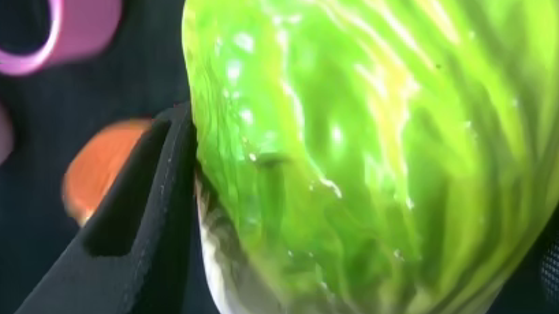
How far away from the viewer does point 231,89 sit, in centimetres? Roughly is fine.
approximately 8cm
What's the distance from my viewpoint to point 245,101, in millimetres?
approximately 80mm
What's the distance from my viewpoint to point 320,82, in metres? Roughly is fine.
approximately 0.07m
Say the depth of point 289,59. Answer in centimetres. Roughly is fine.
approximately 7cm
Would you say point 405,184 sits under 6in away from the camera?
yes
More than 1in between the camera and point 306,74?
yes
